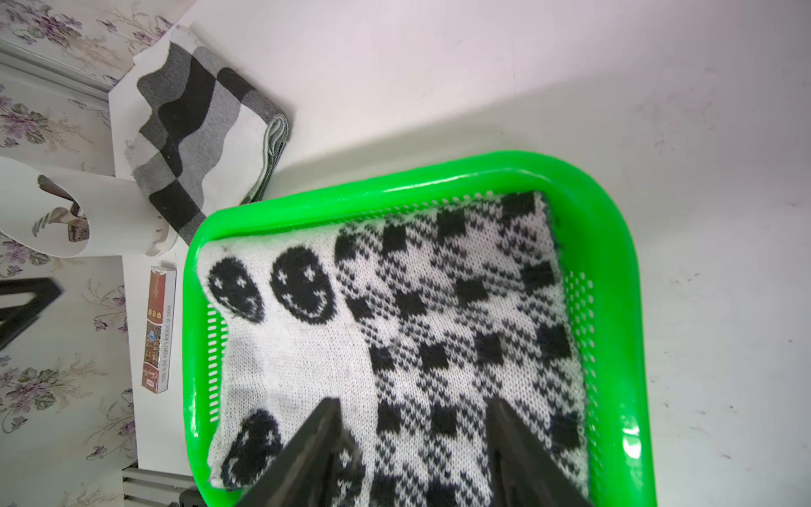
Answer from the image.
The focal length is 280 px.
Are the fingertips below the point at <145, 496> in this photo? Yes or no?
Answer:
no
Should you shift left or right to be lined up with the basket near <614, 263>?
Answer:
right
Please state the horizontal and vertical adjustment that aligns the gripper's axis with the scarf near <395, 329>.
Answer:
0.008 metres to the left / 0.046 metres down
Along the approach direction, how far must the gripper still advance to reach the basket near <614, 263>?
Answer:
0.062 metres
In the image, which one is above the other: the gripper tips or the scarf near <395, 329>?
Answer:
the scarf near <395, 329>
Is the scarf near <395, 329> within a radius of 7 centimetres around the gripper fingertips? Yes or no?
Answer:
no
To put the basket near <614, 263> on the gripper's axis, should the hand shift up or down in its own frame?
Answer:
up
